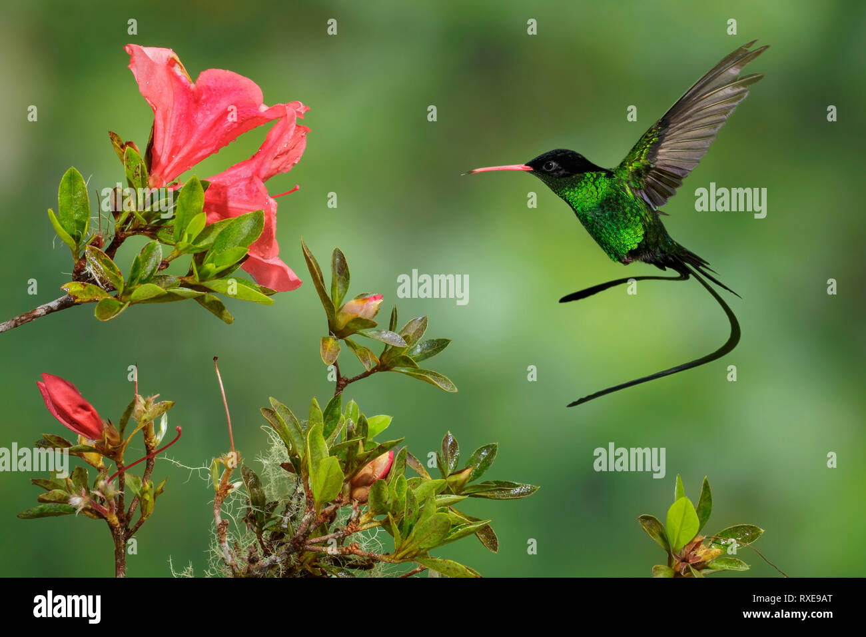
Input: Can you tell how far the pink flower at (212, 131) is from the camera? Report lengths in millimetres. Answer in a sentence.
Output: The z-distance from the camera to the pink flower at (212, 131) is 338 millimetres.
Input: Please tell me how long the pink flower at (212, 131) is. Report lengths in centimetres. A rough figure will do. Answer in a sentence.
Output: The real-world length of the pink flower at (212, 131) comes to approximately 8 centimetres.
